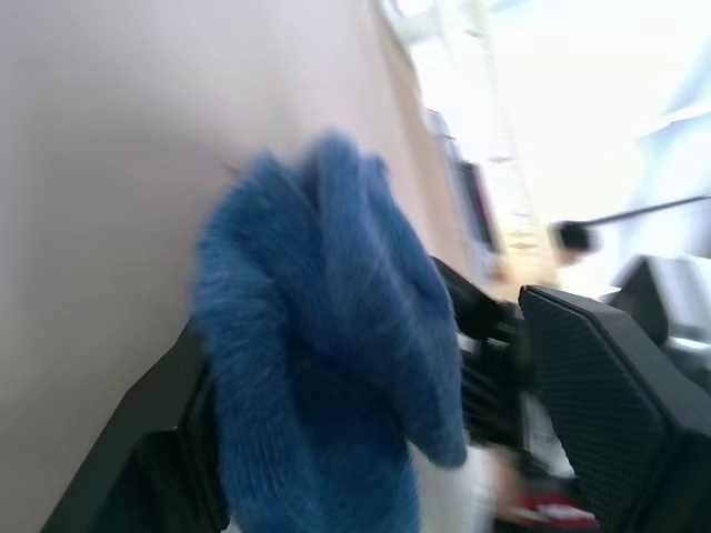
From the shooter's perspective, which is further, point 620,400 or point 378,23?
point 378,23

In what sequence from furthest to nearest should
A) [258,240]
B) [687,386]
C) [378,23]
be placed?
[378,23]
[258,240]
[687,386]

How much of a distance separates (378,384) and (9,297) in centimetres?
6.8

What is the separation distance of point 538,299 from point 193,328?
0.069m

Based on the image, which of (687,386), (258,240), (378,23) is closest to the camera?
(687,386)

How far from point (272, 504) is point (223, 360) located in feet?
0.079

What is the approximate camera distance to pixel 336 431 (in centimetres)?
8.9

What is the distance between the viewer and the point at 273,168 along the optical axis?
89mm

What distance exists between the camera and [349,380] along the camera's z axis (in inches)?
3.71

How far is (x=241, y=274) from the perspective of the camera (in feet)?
0.252

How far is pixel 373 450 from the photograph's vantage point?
9.3 cm

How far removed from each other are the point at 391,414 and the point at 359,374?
0.012 metres

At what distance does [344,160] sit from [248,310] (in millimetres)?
37

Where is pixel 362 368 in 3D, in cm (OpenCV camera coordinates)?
(0.1, 2.2, 9.3)

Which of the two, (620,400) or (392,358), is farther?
(392,358)

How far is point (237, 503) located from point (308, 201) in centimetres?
5.6

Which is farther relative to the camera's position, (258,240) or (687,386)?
(258,240)

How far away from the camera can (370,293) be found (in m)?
0.087

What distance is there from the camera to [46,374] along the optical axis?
0.208 ft

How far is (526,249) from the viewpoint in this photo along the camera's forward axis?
0.409m

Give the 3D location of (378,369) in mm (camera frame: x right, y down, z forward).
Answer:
(4, 22, 93)

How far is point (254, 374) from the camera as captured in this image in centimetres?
7.1

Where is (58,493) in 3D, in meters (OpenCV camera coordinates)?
(-0.043, 0.032, 0.061)
